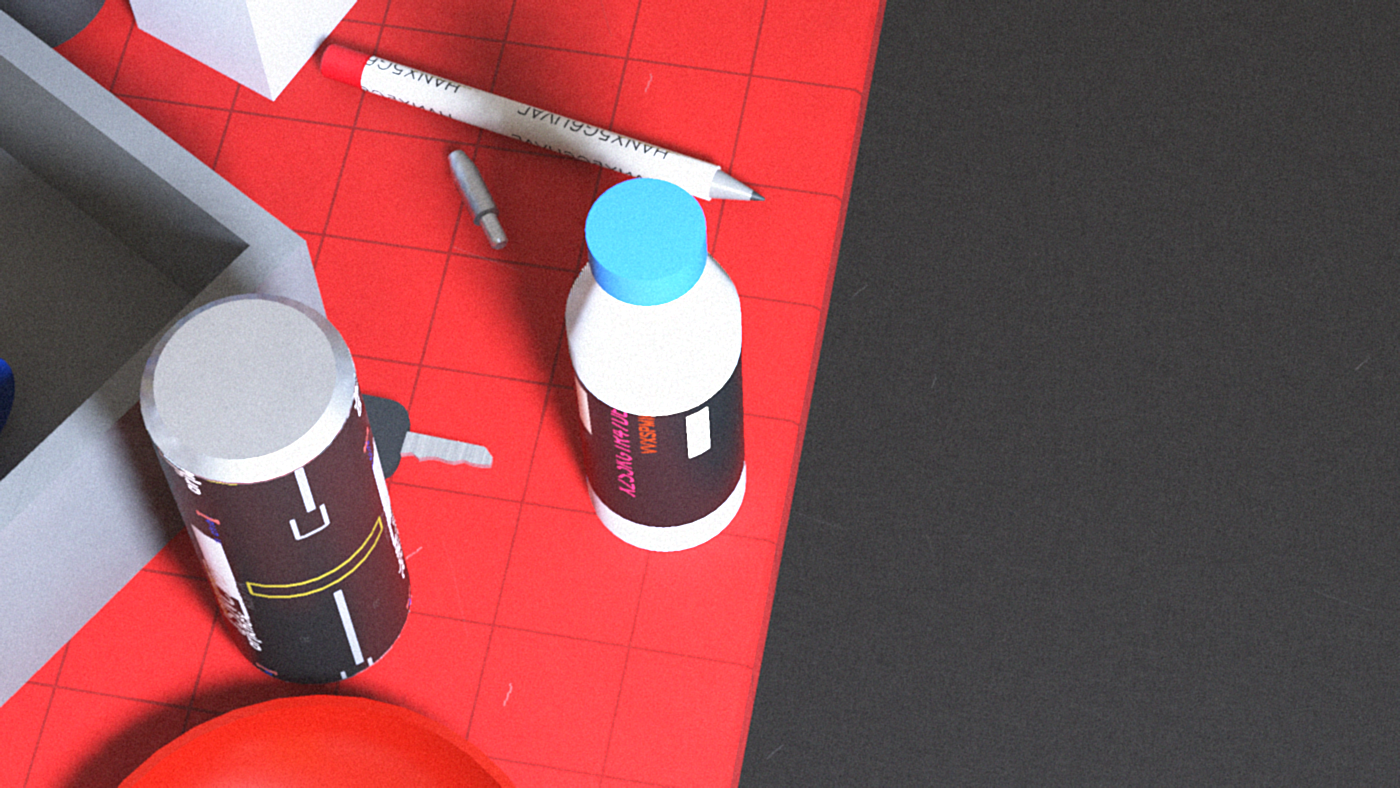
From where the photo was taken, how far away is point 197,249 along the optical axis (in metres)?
0.871

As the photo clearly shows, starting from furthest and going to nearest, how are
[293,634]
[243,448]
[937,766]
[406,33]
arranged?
[937,766] > [406,33] > [293,634] > [243,448]

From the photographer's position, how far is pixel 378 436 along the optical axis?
88.5 centimetres

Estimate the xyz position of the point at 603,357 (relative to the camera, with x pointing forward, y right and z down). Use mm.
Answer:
(782, -25, -9)

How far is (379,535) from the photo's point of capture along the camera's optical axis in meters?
0.804

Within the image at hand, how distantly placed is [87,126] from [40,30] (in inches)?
4.06

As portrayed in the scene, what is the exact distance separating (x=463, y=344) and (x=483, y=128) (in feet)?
0.251

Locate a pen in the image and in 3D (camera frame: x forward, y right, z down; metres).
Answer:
[530, 124], at (0.927, -0.052, -0.082)

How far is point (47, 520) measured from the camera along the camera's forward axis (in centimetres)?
81.0

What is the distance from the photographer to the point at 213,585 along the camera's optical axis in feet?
2.669

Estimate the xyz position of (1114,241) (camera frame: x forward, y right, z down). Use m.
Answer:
(1.681, 0.229, -0.084)

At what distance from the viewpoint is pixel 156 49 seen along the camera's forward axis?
95.7 centimetres

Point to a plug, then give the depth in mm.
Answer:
(477,198), 917 mm

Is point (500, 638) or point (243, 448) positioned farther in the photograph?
point (500, 638)

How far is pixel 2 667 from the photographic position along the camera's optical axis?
839 millimetres

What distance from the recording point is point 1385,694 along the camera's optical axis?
1.550 m

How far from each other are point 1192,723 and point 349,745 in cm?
80.3

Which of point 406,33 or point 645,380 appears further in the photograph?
point 406,33

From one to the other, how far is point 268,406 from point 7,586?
0.118 m
